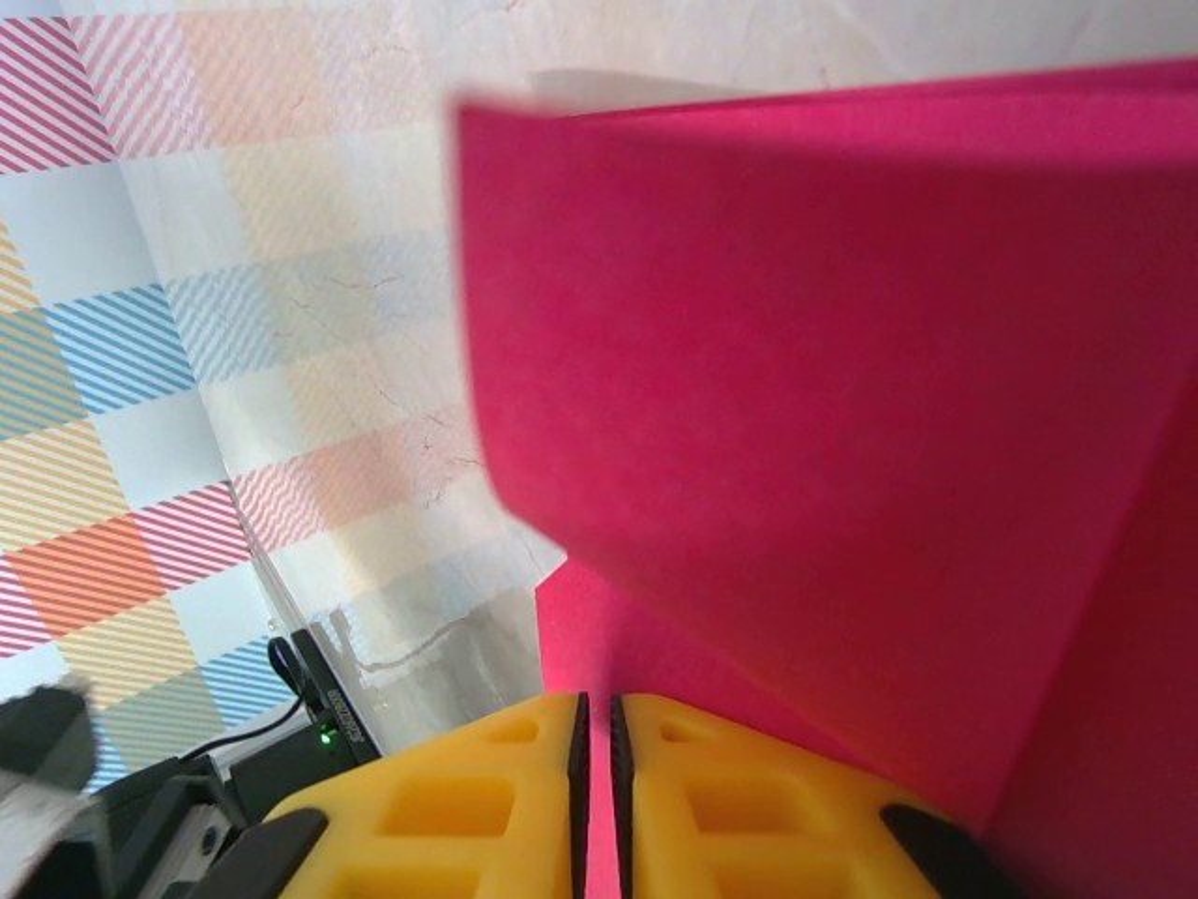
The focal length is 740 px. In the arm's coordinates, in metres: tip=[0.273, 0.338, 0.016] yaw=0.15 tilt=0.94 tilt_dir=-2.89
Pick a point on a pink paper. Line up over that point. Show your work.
Pink paper: at (805, 414)
Spot straight below the gripper: (657, 695)
Error right in the image ≈ 0.018 m
Error up in the image ≈ 0.050 m
Image right, in the arm's axes = (cos(yaw), sin(yaw)) = (cos(0.15), sin(0.15)) = (0.989, 0.149)
Image up, in the arm's axes = (-sin(yaw), cos(yaw)) = (-0.149, 0.989)
Move = error right × image right + error up × image up = 0.018 × (0.989, 0.149) + 0.050 × (-0.149, 0.989) = (0.010, 0.052) m
Target = tip + move = (0.273, 0.338) + (0.010, 0.052) = (0.283, 0.390) m
Distance to move = √(0.010² + 0.052²) = 0.053 m
Lined up before moving (within 0.02 m)? 0.053 ≥ 0.02, so no
